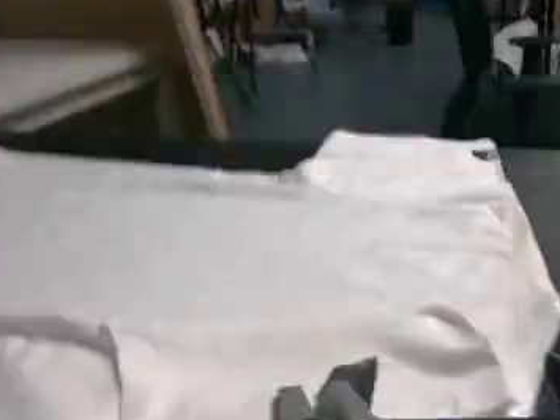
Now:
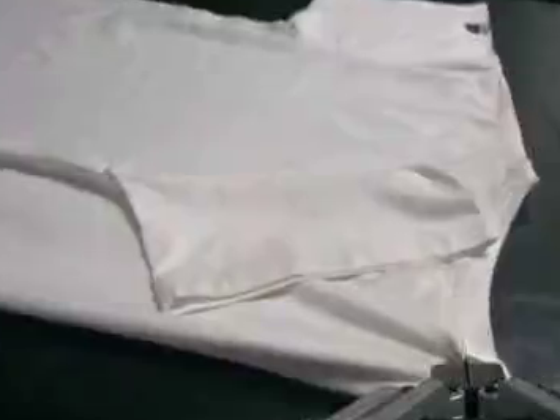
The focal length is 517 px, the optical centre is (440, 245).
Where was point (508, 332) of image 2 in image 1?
out of view
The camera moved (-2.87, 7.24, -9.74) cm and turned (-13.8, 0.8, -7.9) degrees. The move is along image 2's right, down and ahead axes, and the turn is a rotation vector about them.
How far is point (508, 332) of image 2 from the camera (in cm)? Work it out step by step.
Same point in image 1: out of view, so can't triangulate
Depth ≈ 27.0 cm
